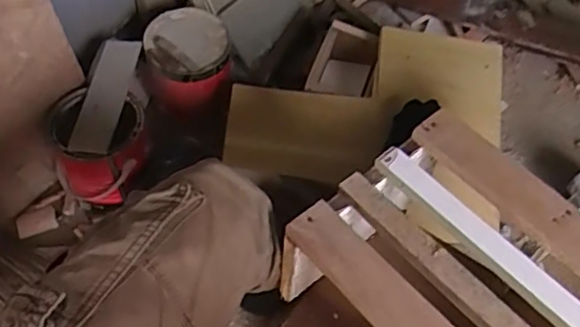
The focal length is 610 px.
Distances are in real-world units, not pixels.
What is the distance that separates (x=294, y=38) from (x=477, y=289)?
0.81m

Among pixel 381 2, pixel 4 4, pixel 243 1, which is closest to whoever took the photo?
pixel 4 4

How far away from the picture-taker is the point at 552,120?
1.23 metres

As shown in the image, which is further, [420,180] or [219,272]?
[420,180]

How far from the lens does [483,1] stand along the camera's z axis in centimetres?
133.1

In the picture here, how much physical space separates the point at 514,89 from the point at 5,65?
0.96m

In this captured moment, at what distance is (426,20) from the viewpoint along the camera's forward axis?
4.382 ft

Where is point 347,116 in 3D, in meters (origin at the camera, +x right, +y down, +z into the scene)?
(0.099, -0.080, 1.046)

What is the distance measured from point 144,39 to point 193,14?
10.2 cm

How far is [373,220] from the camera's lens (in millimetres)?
633

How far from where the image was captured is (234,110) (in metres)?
1.03

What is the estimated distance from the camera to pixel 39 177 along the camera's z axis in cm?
103.1

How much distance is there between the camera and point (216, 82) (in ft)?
3.56

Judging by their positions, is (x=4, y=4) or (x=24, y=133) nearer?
(x=4, y=4)

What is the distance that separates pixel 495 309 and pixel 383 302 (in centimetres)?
10.6

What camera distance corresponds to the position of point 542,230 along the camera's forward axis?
2.067 ft

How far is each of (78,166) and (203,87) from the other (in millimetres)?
253

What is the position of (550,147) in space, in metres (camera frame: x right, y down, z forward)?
(0.508, -0.031, 1.192)

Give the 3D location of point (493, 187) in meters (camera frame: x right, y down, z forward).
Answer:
(0.220, 0.026, 0.658)

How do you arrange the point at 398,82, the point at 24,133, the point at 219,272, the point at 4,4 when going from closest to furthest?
the point at 219,272, the point at 4,4, the point at 24,133, the point at 398,82

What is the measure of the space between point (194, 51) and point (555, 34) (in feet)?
2.55

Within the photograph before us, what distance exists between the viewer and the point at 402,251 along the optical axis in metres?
0.61
